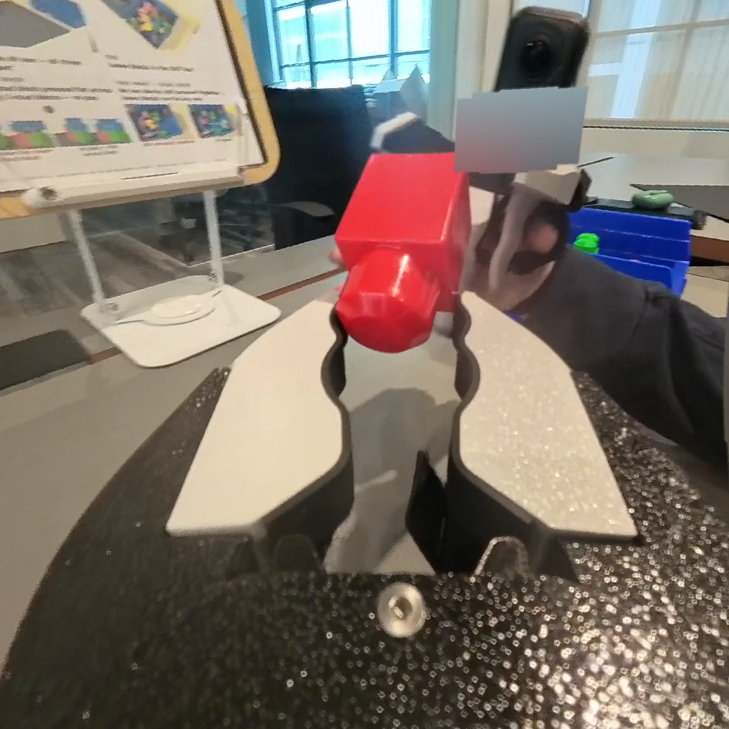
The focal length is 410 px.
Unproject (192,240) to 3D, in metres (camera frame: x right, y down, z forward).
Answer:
(-1.268, -0.943, 3.087)

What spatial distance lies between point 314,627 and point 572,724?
2.9 centimetres

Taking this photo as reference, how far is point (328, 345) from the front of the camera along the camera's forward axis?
0.10 metres

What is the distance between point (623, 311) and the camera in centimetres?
26.2

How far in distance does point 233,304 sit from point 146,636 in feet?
1.75

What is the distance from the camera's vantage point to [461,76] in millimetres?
3678

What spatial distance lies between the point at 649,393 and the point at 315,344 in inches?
10.60

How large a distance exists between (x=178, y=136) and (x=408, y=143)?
40.9 cm

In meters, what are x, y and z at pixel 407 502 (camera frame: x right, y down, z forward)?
(0.030, 0.091, 0.285)

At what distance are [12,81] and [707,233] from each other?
85.9 centimetres

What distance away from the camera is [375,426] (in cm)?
34.7

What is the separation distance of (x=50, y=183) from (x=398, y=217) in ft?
1.40

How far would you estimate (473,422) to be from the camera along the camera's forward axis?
8.0 centimetres

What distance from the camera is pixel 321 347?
102 millimetres

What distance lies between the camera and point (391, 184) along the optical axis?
117 millimetres

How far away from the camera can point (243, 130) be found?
19.49 inches

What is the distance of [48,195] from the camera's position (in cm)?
38.0

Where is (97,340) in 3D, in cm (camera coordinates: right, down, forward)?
(-30.1, -3.2, 49.3)
